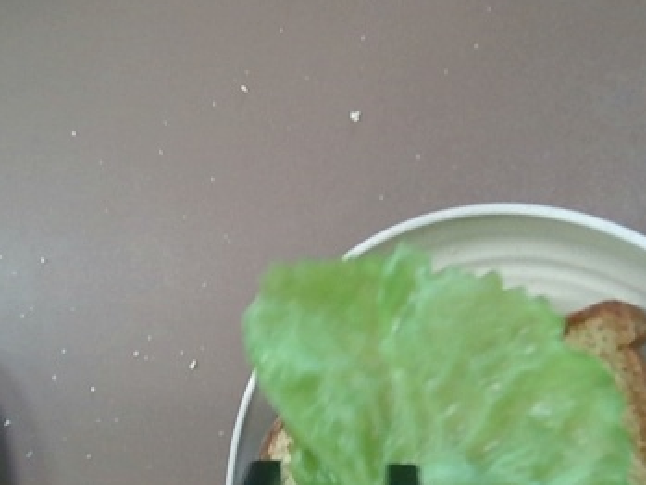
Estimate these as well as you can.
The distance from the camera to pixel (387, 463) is 15.8 centimetres.
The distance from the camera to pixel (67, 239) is 39.2 centimetres.
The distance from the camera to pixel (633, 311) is 18.5 centimetres.
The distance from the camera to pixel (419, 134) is 26.0 centimetres.
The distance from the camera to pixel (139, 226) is 35.6 centimetres.
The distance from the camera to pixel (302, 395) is 16.9 centimetres.
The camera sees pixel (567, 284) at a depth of 20.1 centimetres.
